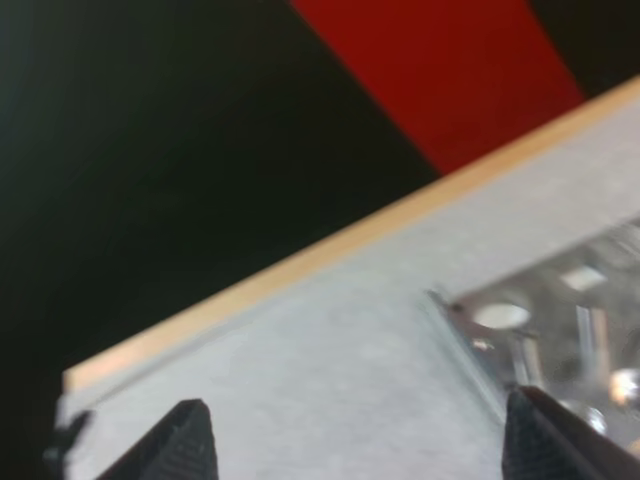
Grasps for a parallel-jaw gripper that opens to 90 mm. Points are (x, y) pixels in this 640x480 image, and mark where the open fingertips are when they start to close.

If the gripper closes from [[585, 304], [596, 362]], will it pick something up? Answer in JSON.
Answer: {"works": true}

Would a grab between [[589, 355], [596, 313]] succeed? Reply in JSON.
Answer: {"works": true}

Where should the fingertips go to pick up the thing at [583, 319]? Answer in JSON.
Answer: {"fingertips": [[569, 331], [614, 338]]}

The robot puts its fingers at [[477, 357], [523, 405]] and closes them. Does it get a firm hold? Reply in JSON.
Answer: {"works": false, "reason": "misses"}

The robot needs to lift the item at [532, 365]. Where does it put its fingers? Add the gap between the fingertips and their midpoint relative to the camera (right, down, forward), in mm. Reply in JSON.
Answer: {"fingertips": [[505, 367], [553, 357]], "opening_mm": 35, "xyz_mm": [145, 82, 452]}

